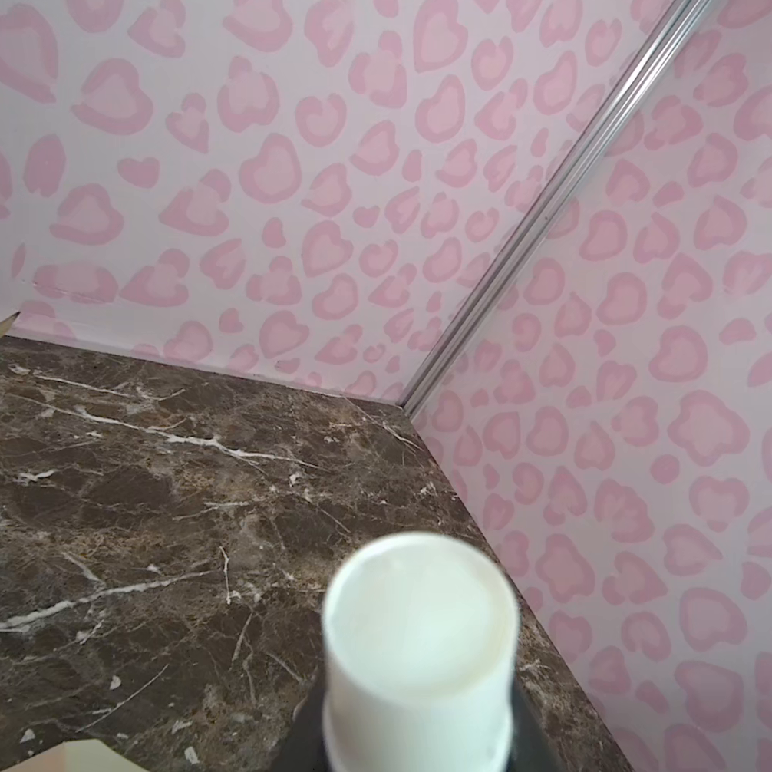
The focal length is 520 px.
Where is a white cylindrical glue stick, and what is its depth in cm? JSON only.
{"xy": [418, 602], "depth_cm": 6.1}
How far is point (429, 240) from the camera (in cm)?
75.4
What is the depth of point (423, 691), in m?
0.05
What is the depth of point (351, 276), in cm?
72.4
